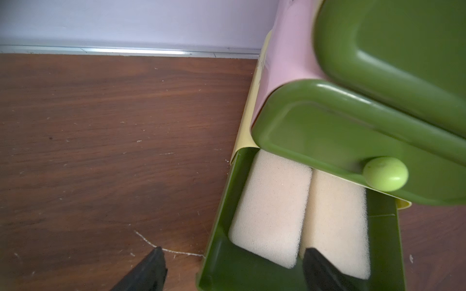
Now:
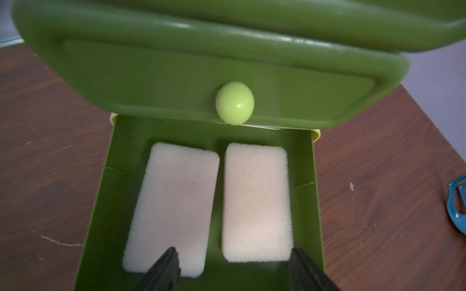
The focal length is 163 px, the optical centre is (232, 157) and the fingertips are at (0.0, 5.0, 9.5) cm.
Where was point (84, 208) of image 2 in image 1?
[175, 214]
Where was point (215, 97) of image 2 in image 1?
[368, 164]
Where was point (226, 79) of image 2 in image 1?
[385, 153]
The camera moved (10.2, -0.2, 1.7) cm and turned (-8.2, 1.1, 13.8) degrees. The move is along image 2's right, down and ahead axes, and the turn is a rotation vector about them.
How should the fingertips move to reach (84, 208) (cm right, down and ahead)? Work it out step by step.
Same point in image 1: (175, 214)
Lens distortion: small
Without the rotation = (175, 214) rotated by (8.2, -1.1, -13.8) degrees = (186, 201)
Parallax in x = 186 - 84 = 102 px
Pixels from centre = 186 - 232 = -46 px
Depth = (focal length × move right - pixels from centre × move ahead) / parallax = (163 × 10.2 - (-46) × 1.7) / 102 = (1662.6 - (-78.2)) / 102 = 1740.8 / 102 = 17.1 cm
Right of the camera ≈ -15.6 cm
Down from the camera ≈ 5.0 cm
Offset = (right, down, depth) - fingertips = (-15.6, 5.0, 17.1) - (0.0, 5.0, 9.5) = (-15.6, 0.0, 7.6) cm
Between the fingers? no
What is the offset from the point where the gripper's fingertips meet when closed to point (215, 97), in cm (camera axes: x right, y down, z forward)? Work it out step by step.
Same point in image 1: (368, 164)
Lens distortion: small
Without the rotation = (368, 164) rotated by (8.2, -1.1, -13.8) degrees = (360, 108)
Parallax in x = 360 - 215 = 145 px
Pixels from centre = 360 - 232 = 128 px
Depth = (focal length × move right - pixels from centre × move ahead) / parallax = (163 × 10.2 - 128 × 1.7) / 145 = (1662.6 - 217.6) / 145 = 1445 / 145 = 10.0 cm
Right of the camera ≈ -1.0 cm
Down from the camera ≈ -3.4 cm
Offset = (right, down, depth) - fingertips = (-1.0, -3.4, 10.0) - (0.0, 5.0, 9.5) = (-1.0, -8.4, 0.5) cm
Between the fingers? no
